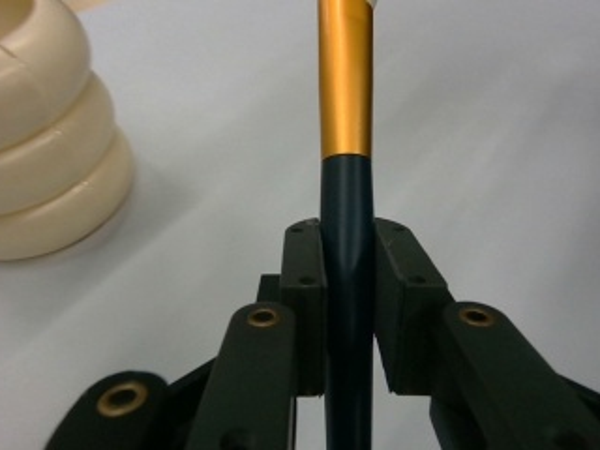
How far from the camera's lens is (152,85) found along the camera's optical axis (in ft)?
0.999

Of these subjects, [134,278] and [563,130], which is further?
[563,130]

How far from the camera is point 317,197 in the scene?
9.38 inches

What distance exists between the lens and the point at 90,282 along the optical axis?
199 mm

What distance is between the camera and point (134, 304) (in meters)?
0.193

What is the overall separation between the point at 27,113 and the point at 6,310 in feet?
0.307

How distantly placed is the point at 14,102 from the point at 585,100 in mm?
367

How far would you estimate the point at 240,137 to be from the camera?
10.63 inches

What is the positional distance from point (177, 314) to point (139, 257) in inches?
1.57

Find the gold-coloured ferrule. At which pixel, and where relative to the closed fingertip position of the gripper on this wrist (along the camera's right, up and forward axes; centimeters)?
(345, 79), offset (-0.1, 4.3, -1.3)

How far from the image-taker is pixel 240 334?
6.6cm

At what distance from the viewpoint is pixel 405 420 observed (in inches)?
6.41

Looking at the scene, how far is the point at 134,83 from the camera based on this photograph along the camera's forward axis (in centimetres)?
30.6

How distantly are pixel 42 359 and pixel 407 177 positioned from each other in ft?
0.692

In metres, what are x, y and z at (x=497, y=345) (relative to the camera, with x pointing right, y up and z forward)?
(0.031, -0.019, 0.062)

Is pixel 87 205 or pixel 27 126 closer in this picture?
pixel 27 126

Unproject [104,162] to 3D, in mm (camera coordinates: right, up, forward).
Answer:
(-98, 31, 206)

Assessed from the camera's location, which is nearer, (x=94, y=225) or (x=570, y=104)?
(x=94, y=225)
